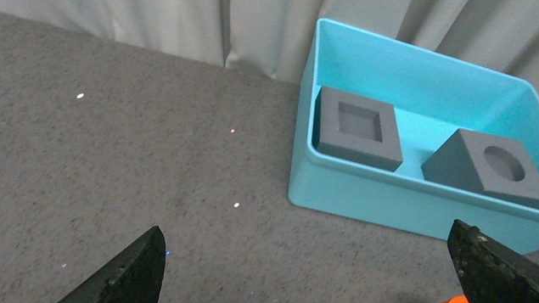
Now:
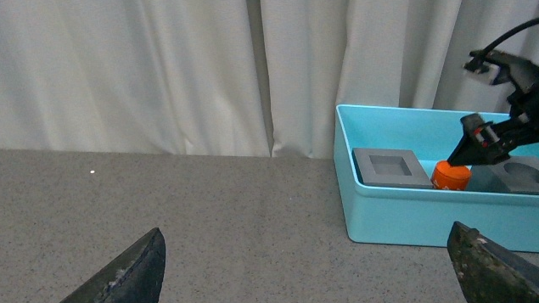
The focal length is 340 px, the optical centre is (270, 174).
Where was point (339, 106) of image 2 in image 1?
[321, 20]
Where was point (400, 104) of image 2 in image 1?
[400, 33]
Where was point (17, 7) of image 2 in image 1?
out of view
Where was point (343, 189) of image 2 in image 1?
[296, 135]
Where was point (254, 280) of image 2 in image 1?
hidden
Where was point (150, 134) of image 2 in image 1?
[62, 1]
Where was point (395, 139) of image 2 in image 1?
[379, 78]
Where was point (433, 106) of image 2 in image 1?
[436, 47]
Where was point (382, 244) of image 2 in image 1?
[324, 212]
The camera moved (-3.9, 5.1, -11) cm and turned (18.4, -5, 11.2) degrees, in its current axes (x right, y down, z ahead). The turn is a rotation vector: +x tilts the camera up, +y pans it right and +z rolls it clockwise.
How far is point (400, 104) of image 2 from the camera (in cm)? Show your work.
In image 1: (400, 33)
Lens distortion: small
Without the rotation = (400, 33) rotated by (-18.4, 5, -11.2) degrees = (404, 123)
Parallax in y = 123 - 104 = 19 px
Pixels from centre = 123 - 174 = -51 px
Depth = (focal length * move down - pixels from centre * move ahead) / parallax = (340 * 5.1 - (-51) * (-11)) / 19 = (1734 - 561) / 19 = 1173 / 19 = 61.7 cm
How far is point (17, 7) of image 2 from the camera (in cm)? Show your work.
In image 1: out of view, so can't triangulate
Depth by eye: about 50.7 cm
